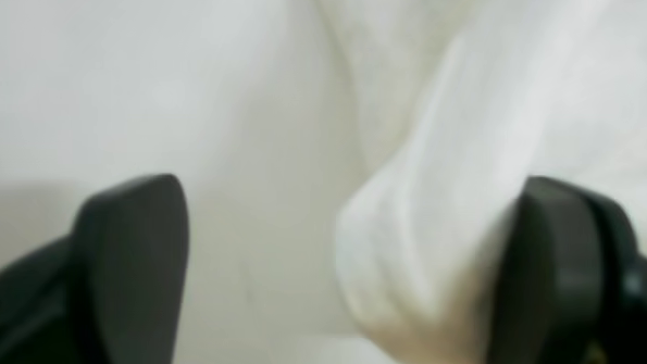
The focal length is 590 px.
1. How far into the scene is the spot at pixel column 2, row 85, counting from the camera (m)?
I'd estimate 0.212 m.
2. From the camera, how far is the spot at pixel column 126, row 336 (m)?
Maybe 0.090 m.
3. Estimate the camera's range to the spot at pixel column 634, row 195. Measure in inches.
4.5 in.
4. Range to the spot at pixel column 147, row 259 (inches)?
Close to 3.9 in.
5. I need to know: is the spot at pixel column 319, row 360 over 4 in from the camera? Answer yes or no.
Yes
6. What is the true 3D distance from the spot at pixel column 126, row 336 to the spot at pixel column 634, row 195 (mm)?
It's about 97 mm.
